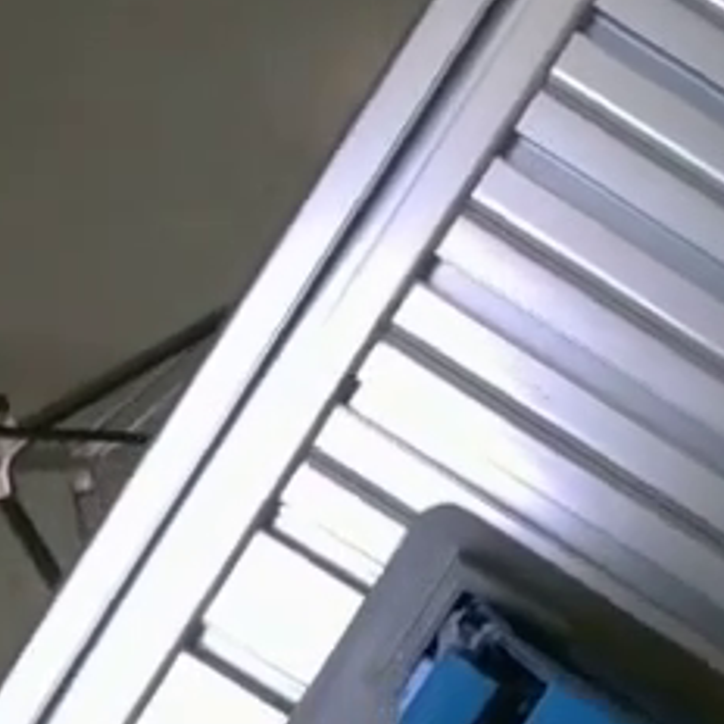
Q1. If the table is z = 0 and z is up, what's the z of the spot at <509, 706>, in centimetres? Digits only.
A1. 15.4

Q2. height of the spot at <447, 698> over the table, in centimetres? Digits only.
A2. 16.2

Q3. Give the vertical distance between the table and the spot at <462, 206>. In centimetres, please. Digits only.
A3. 0.0

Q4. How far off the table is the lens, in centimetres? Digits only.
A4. 33.4

